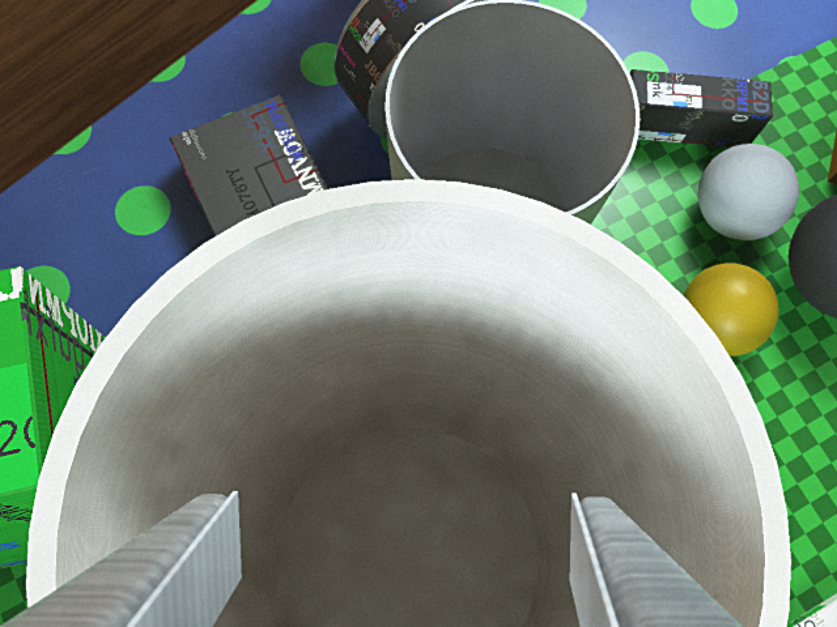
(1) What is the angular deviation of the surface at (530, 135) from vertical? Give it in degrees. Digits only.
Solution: 4
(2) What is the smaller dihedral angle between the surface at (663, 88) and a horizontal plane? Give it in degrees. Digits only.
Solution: 0
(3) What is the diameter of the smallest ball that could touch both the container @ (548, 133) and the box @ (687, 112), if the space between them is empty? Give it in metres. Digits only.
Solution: 0.04
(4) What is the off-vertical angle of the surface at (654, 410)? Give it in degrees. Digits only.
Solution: 1
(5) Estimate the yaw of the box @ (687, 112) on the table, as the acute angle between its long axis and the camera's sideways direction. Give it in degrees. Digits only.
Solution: 4
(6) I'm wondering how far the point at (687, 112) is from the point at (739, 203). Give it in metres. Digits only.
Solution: 0.05
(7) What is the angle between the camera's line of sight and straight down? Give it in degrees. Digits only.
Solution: 18
